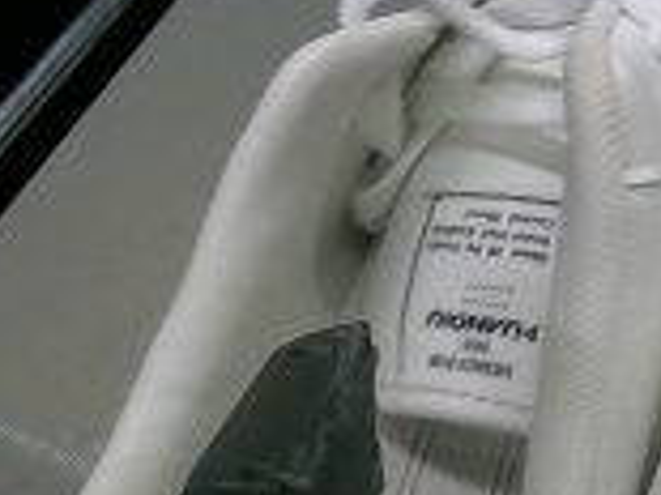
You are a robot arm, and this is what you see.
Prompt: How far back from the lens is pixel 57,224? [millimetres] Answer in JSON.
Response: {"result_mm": 313}

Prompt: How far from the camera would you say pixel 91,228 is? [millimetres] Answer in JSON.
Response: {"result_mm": 307}

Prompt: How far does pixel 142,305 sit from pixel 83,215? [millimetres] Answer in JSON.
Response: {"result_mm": 45}

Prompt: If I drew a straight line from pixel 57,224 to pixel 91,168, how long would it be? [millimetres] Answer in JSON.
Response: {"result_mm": 23}

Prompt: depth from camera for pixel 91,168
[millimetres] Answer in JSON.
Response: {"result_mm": 325}

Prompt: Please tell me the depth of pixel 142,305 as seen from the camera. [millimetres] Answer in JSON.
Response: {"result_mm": 283}

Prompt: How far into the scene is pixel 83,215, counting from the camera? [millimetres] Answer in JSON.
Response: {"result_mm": 312}

